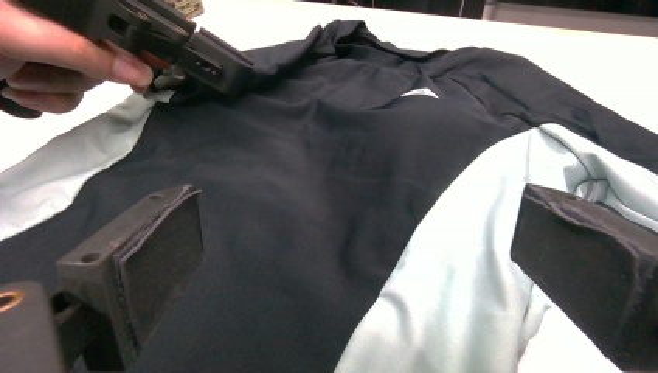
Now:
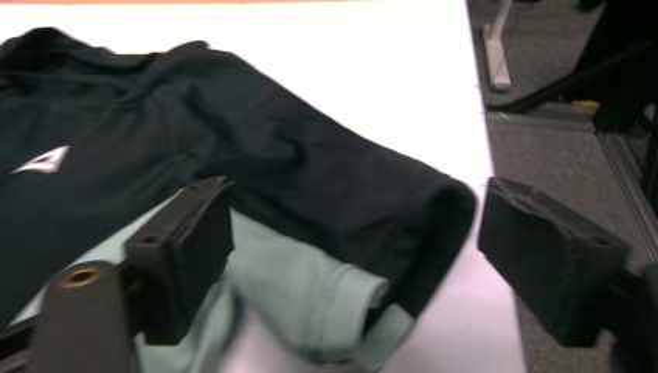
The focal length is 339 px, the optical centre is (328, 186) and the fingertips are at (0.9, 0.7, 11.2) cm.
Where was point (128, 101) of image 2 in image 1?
[430, 77]
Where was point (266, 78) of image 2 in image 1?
[554, 78]
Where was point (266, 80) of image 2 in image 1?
[554, 79]
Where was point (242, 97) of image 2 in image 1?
[533, 87]
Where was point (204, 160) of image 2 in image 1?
[525, 120]
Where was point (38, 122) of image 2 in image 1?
[372, 77]
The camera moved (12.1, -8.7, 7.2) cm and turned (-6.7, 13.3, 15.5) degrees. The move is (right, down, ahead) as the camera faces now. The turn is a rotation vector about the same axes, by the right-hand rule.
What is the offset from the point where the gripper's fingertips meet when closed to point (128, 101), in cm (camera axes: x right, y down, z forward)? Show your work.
In image 1: (430, 77)
Lens distortion: small
Without the rotation = (430, 77) rotated by (6.7, -13.3, -15.5) degrees = (314, 22)
Disparity in x = 314 - 128 = 186 px
Pixels from centre = 314 - 328 = -14 px
Depth = (focal length * move right - pixels from centre * move ahead) / disparity = (339 * 12.1 - (-14) * 7.2) / 186 = (4101.9 - (-100.8)) / 186 = 4202.7 / 186 = 22.6 cm
Right of the camera: about -13.5 cm
Down from the camera: about -5.7 cm
Offset = (right, down, depth) - fingertips = (-13.5, -5.7, 22.6) - (0.9, 0.7, 11.2) = (-14.4, -6.4, 11.4) cm
Between the fingers? no
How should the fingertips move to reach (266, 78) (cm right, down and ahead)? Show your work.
In image 1: (554, 78)
Lens distortion: small
Without the rotation = (554, 78) rotated by (6.7, -13.3, -15.5) degrees = (425, 3)
Disparity in x = 425 - 266 = 159 px
Pixels from centre = 425 - 328 = 97 px
Depth = (focal length * move right - pixels from centre * move ahead) / disparity = (339 * 12.1 - 97 * 7.2) / 159 = (4101.9 - 698.4) / 159 = 3403.5 / 159 = 21.4 cm
Right of the camera = (x - centre x) * depth / focal length = (266 - 328) * 21.4 / 339 = -3.9 cm
Down from the camera = (y - centre y) * depth / focal length = (78 - 186) * 21.4 / 339 = -6.8 cm
Offset = (right, down, depth) - fingertips = (-3.9, -6.8, 21.4) - (0.9, 0.7, 11.2) = (-4.8, -7.5, 10.2) cm
Between the fingers? no
